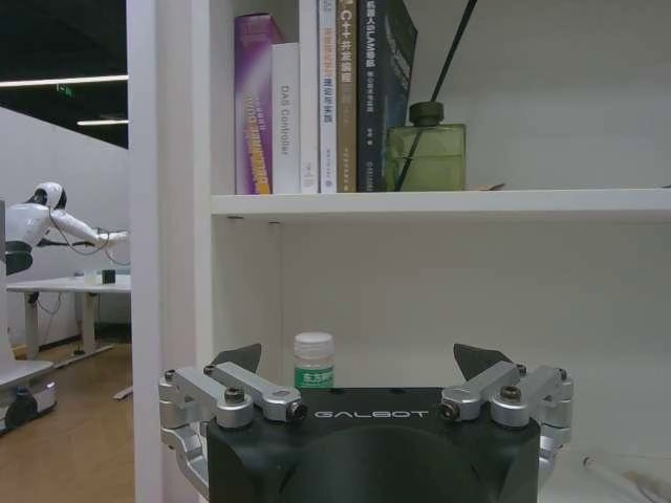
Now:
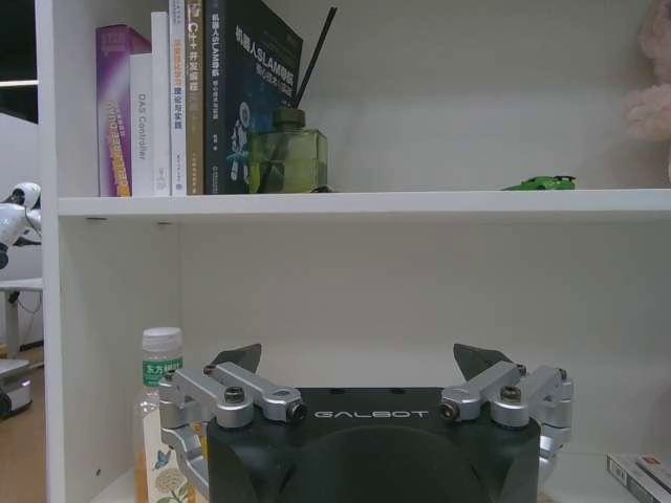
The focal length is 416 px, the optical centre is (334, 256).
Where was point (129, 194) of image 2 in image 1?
[269, 192]
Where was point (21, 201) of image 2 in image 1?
[44, 201]
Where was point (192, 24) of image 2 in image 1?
[345, 12]
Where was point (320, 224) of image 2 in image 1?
[433, 223]
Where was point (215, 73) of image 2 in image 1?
[370, 64]
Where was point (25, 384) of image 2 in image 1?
[50, 385]
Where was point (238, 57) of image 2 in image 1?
[383, 47]
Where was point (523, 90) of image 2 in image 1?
[654, 83]
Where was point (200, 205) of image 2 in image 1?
[373, 203]
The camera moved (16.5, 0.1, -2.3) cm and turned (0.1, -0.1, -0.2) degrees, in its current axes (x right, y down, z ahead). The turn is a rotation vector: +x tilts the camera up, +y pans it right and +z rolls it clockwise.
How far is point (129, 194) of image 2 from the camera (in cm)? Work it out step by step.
Match in image 1: (269, 192)
Lens distortion: small
With the camera's turn undone = (269, 192) rotated by (-0.1, 0.1, 0.2) degrees = (270, 193)
Shift in x = 270 - 129 = 141 px
Pixels from centre = 270 - 334 = -64 px
Depth = (focal length * move right - pixels from centre * move ahead) / shift = (416 * 16.5 - (-64) * (-2.3)) / 141 = (6864 - 147.2) / 141 = 6716.8 / 141 = 47.6 cm
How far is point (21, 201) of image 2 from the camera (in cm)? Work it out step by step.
Match in image 1: (44, 201)
Lens distortion: small
With the camera's turn undone = (44, 201) rotated by (-0.1, 0.1, 0.2) degrees = (45, 201)
Shift in x = 45 - 21 = 24 px
Pixels from centre = 45 - 334 = -289 px
Depth = (focal length * move right - pixels from centre * move ahead) / shift = (416 * 16.5 - (-289) * (-2.3)) / 24 = (6864 - 664.7) / 24 = 6199.3 / 24 = 258.3 cm
